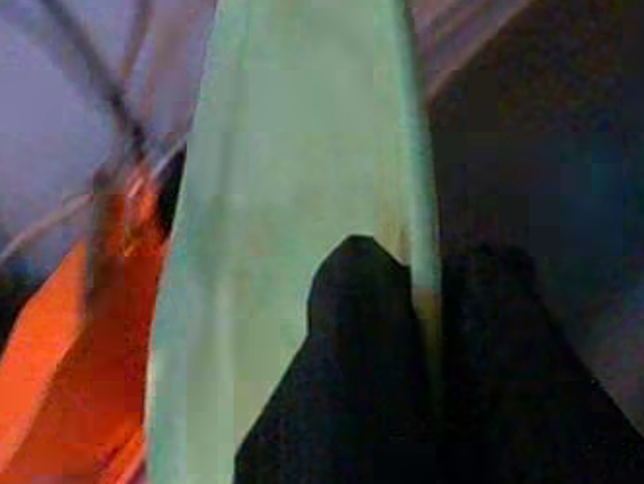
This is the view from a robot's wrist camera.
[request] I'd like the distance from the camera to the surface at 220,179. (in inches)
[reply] 8.4 inches
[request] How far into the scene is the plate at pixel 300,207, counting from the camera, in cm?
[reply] 16.2 centimetres
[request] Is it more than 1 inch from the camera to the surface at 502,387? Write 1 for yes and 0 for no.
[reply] 1
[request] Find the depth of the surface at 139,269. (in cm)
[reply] 36.3 centimetres
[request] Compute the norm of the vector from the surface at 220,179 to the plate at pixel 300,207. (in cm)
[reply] 5.7 centimetres
